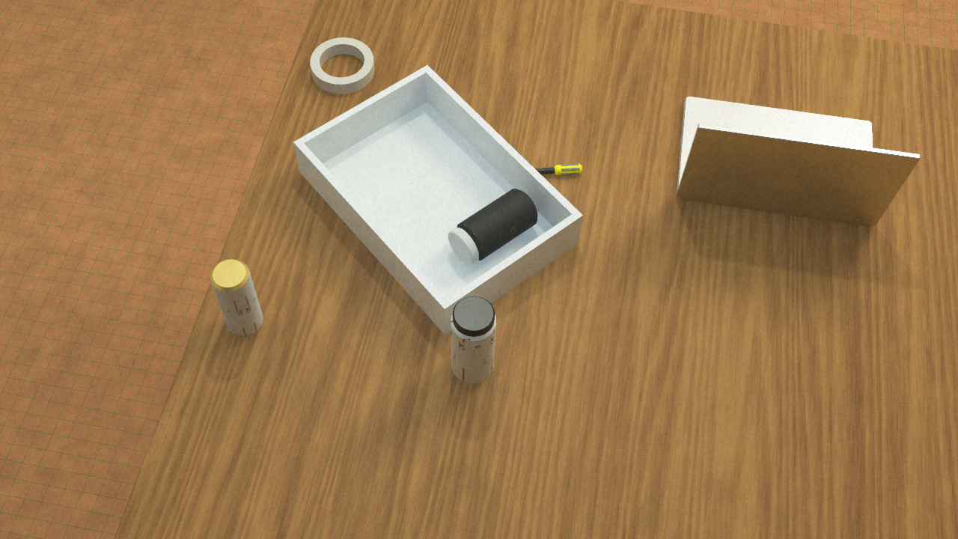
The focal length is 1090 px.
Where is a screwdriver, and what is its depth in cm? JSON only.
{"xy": [562, 169], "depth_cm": 173.9}
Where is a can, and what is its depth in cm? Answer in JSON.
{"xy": [236, 297], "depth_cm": 149.2}
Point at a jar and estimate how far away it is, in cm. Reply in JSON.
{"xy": [493, 226], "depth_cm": 162.0}
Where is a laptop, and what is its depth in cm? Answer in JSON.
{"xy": [786, 162], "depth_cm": 159.2}
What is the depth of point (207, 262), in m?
2.668
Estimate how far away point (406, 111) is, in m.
1.807
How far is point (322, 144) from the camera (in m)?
1.720
